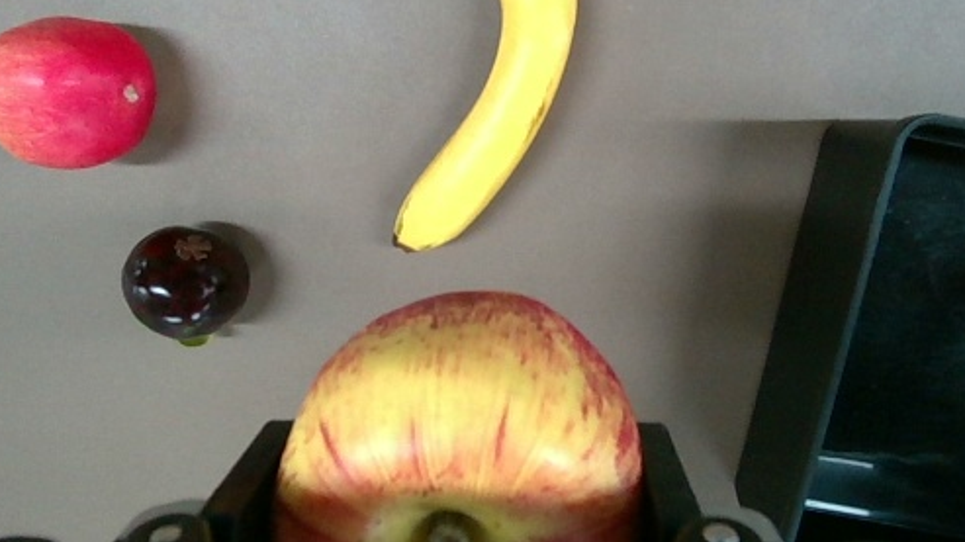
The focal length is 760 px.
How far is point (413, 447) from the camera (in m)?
0.116
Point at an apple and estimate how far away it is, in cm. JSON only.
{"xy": [457, 480], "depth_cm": 11.5}
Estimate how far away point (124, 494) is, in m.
0.457
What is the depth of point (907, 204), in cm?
40.3
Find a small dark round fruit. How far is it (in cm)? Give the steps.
Pixel: (184, 284)
Endpoints: (129, 255), (239, 310)
Size in pixels = √((239 - 129)² + (310 - 255)²) = 123 px
Real size ≈ 6.1 cm
Distance from the camera = focal length · real size / size in pixels = 760 · 6.1 / 123 = 37.7 cm
